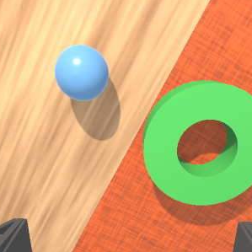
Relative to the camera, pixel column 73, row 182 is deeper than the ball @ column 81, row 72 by 0.042 meters.
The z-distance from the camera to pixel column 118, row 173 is 0.168 meters.
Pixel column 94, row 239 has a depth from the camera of 0.180 meters.
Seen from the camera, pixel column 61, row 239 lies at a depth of 0.182 meters.
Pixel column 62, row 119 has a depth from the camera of 0.163 meters.
